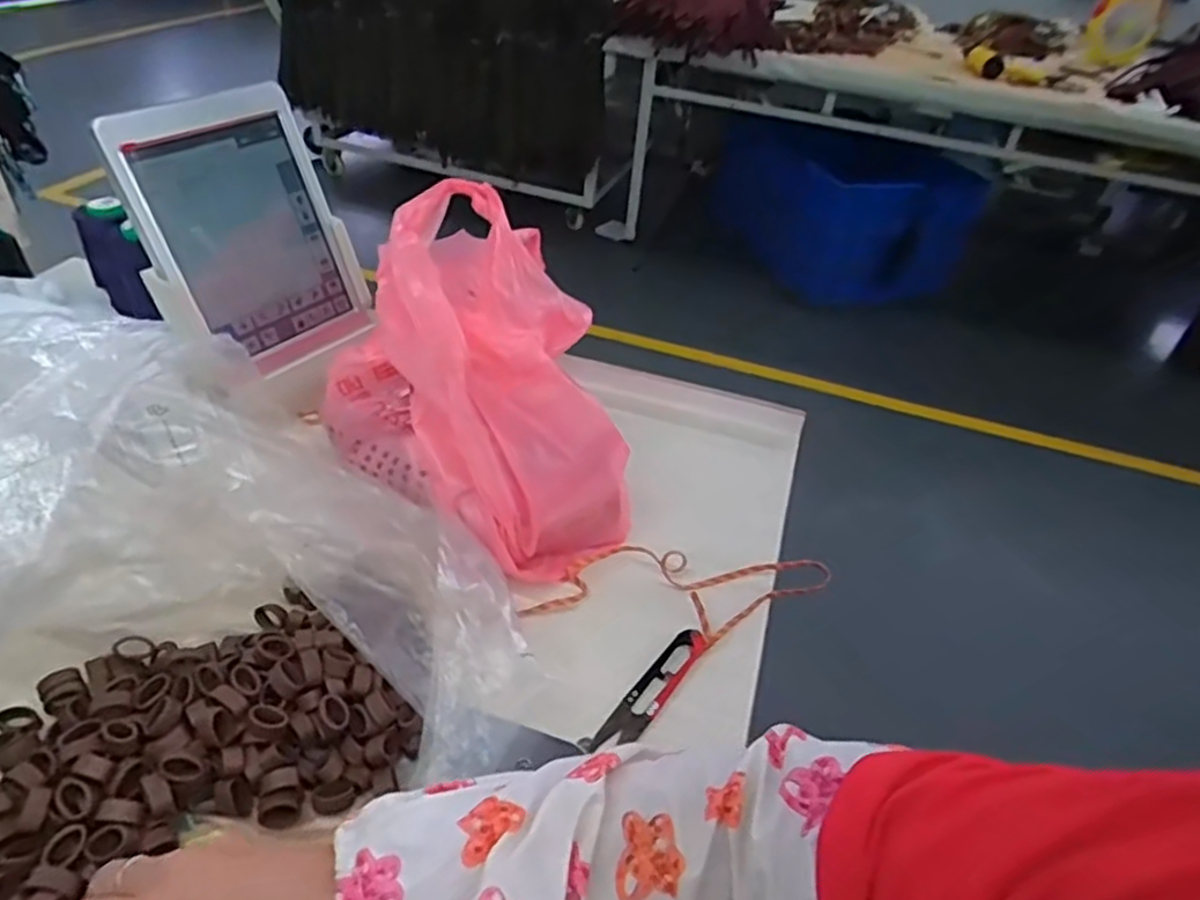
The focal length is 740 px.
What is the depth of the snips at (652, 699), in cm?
46.5
